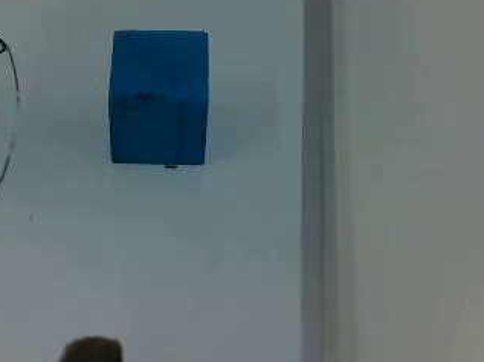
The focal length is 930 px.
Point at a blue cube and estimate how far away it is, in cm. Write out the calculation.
Pixel: (158, 80)
Edge pixels: (158, 31), (158, 164)
Size in pixels = 164 - 31 = 133 px
True size ~ 6.9 cm
Depth = focal length * true size / size in pixels = 930 * 6.9 / 133 = 48.2 cm
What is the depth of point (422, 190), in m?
0.482
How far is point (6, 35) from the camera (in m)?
0.560
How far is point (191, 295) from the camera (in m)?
0.440
